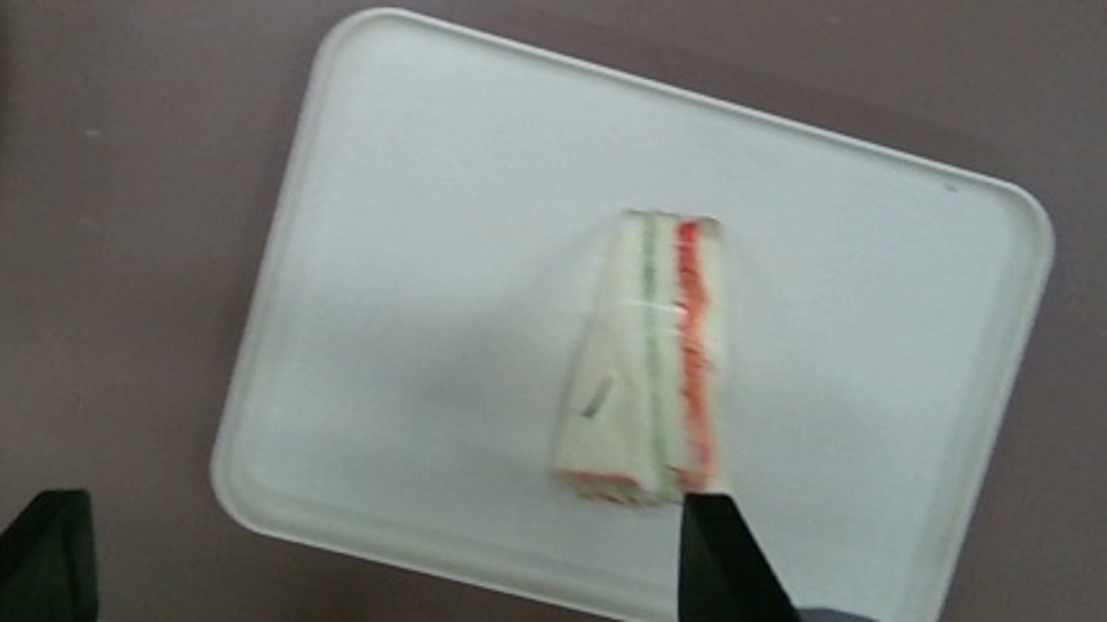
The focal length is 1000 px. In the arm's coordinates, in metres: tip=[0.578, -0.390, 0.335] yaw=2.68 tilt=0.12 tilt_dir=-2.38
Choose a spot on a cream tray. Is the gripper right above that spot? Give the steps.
Cream tray: pixel (440, 250)
Spot straight below the gripper: (413, 259)
Gap right in the picture ≈ 0.013 m
Gap up in the picture ≈ 0.004 m
Picture right, in the arm's axes = (cos(yaw), sin(yaw)) = (cos(2.68), sin(2.68)) = (-0.895, 0.445)
Picture up, in the arm's axes = (-sin(yaw), cos(yaw)) = (-0.445, -0.895)
Move = gap right × picture right + gap up × picture up = 0.013 × (-0.895, 0.445) + 0.004 × (-0.445, -0.895) = (-0.013, 0.002) m
Goal = tip + move = (0.578, -0.390) + (-0.013, 0.002) = (0.565, -0.388) m
Distance to move = √((-0.013)² + 0.002²) = 0.013 m
Lined up (within 0.02 m)? 0.013 < 0.02, so yes
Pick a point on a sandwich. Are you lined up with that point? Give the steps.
Sandwich: pixel (653, 363)
Spot straight below the gripper: (413, 259)
Gap right in the picture ≈ 0.115 m
Gap up in the picture ≈ -0.050 m
Picture right, in the arm's axes = (cos(yaw), sin(yaw)) = (cos(2.68), sin(2.68)) = (-0.895, 0.445)
Picture up, in the arm's axes = (-sin(yaw), cos(yaw)) = (-0.445, -0.895)
Move = gap right × picture right + gap up × picture up = 0.115 × (-0.895, 0.445) + (-0.050) × (-0.445, -0.895) = (-0.081, 0.096) m
Goal = tip + move = (0.578, -0.390) + (-0.081, 0.096) = (0.497, -0.294) m
Distance to move = √((-0.081)² + 0.096²) = 0.126 m
Lined up (within 0.02 m)? 0.126 ≥ 0.02, so no
